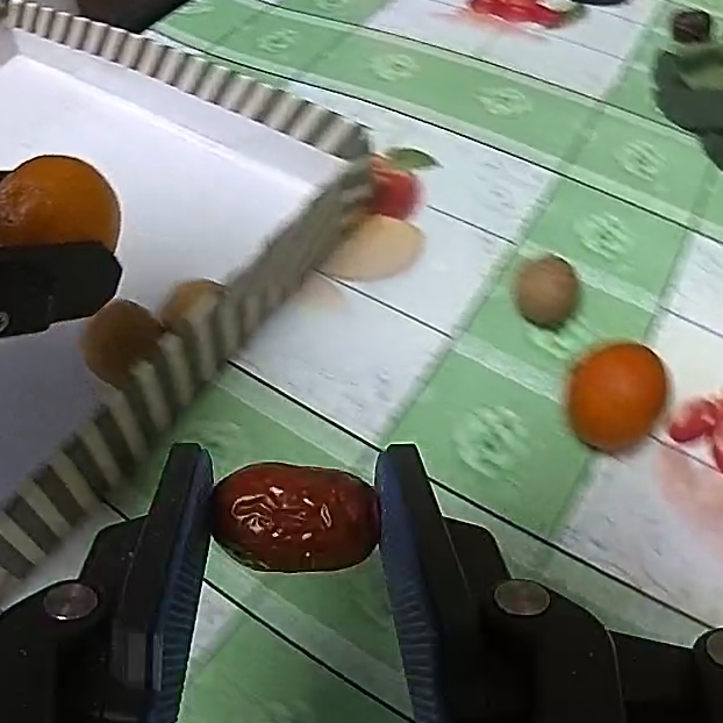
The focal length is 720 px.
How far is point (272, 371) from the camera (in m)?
0.225
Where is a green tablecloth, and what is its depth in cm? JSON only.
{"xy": [503, 133], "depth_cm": 29.1}
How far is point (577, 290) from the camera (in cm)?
21.4
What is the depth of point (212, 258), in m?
0.252
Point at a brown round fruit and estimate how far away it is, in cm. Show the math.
Location: (546, 290)
Endpoints: (542, 329), (551, 254)
Size in the image = sqrt((551 - 542)**2 + (329 - 254)**2) = 76 px
True size ~ 2.4 cm
Depth = focal length * true size / size in the image = 720 * 2.4 / 76 = 22.7 cm
